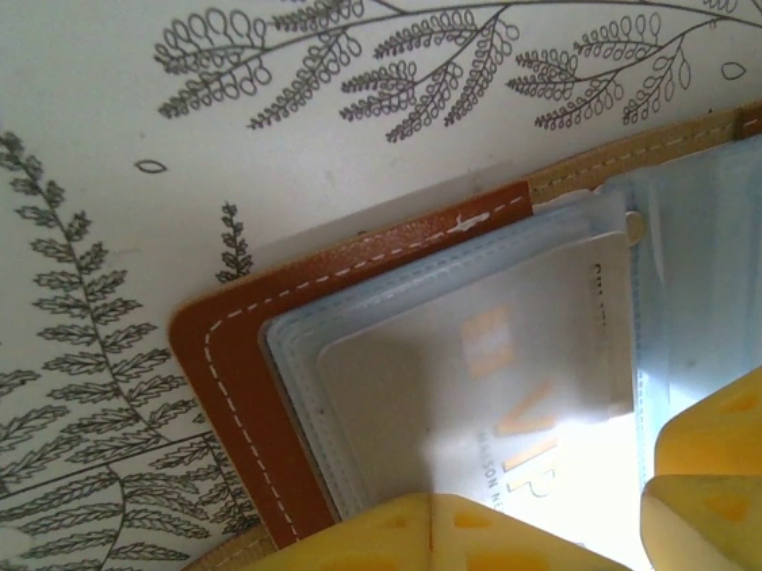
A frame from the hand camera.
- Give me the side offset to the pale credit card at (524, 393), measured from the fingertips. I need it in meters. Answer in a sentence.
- To be in line with the pale credit card at (524, 393), the fingertips should slide 0.017 m to the right.
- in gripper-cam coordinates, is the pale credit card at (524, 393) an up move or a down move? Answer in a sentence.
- The gripper, to aim squarely at the pale credit card at (524, 393), must move in the image up.
